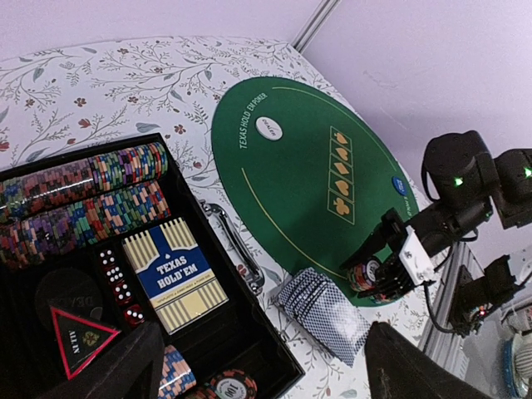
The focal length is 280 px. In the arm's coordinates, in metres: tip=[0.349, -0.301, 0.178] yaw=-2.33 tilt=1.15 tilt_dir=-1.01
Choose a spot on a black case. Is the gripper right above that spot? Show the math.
Black case: at (243, 342)
Going straight down, the gripper lands at: (182, 354)
Error right in the image ≈ 0.063 m
Error up in the image ≈ 0.020 m
Image right, in the arm's axes = (cos(yaw), sin(yaw)) = (cos(-2.33), sin(-2.33)) = (-0.688, -0.725)
Image up, in the arm's axes = (-sin(yaw), cos(yaw)) = (0.725, -0.688)
Move = error right × image right + error up × image up = 0.063 × (-0.688, -0.725) + 0.020 × (0.725, -0.688) = (-0.029, -0.059) m
Goal = tip + move = (0.349, -0.301) + (-0.029, -0.059) = (0.320, -0.360) m
Length of the move = √((-0.029)² + (-0.059)²) = 0.066 m
Lined up (within 0.02 m)? 0.066 ≥ 0.02, so no
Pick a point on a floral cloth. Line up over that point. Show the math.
Floral cloth: at (125, 76)
Going straight down, the gripper lands at: (182, 354)
Error right in the image ≈ -0.144 m
Error up in the image ≈ 0.345 m
Image right, in the arm's axes = (cos(yaw), sin(yaw)) = (cos(-2.33), sin(-2.33)) = (-0.688, -0.725)
Image up, in the arm's axes = (-sin(yaw), cos(yaw)) = (0.725, -0.688)
Move = error right × image right + error up × image up = -0.144 × (-0.688, -0.725) + 0.345 × (0.725, -0.688) = (0.349, -0.133) m
Goal = tip + move = (0.349, -0.301) + (0.349, -0.133) = (0.698, -0.434) m
Length of the move = √(0.349² + (-0.133)²) = 0.373 m
Lined up before the move (within 0.02 m)? 0.373 ≥ 0.02, so no
